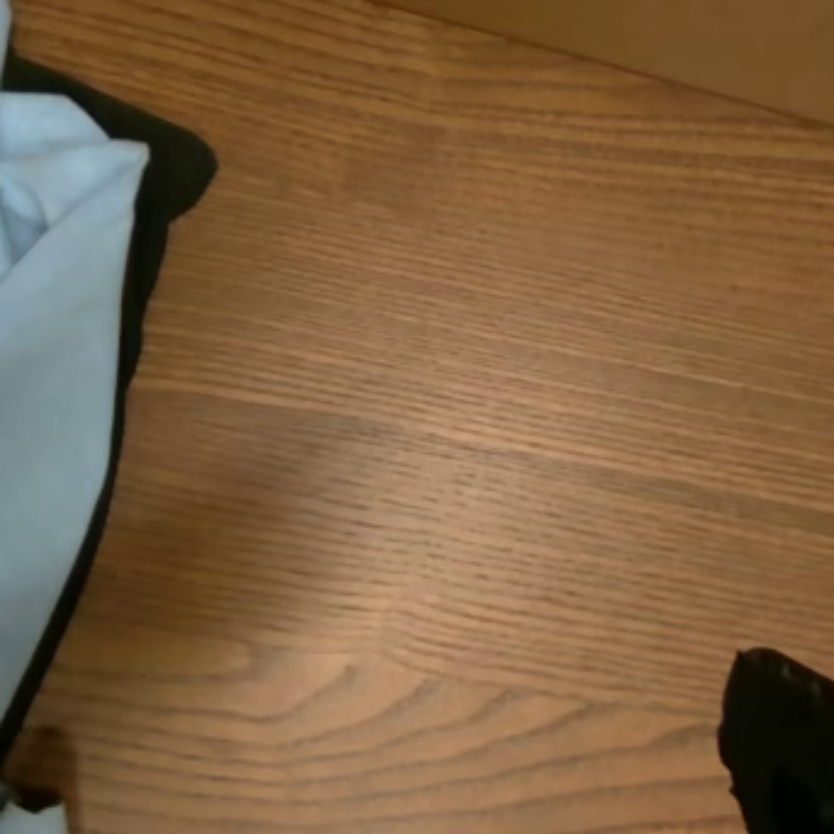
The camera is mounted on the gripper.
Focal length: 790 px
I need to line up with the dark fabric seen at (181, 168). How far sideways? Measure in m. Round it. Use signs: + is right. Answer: -0.06
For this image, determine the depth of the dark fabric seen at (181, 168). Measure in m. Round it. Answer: 0.29
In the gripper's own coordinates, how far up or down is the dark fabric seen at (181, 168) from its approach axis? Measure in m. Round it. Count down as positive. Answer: -0.02
